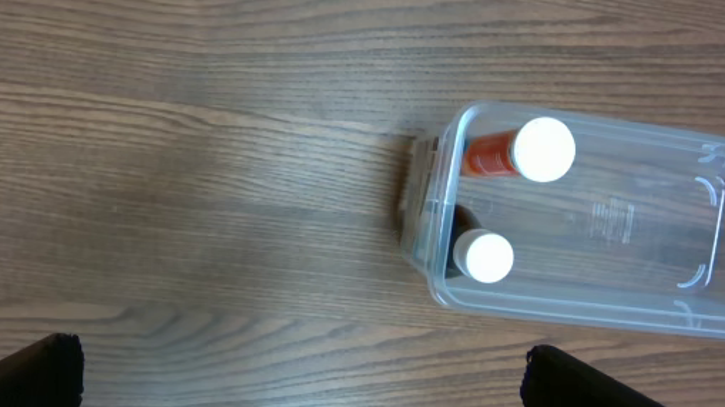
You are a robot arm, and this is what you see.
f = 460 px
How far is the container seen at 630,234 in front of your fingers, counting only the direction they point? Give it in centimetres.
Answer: 28.4 centimetres
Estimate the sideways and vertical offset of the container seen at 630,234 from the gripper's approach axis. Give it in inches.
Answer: Right 11.6 inches / down 5.4 inches
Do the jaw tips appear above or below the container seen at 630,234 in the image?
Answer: Below
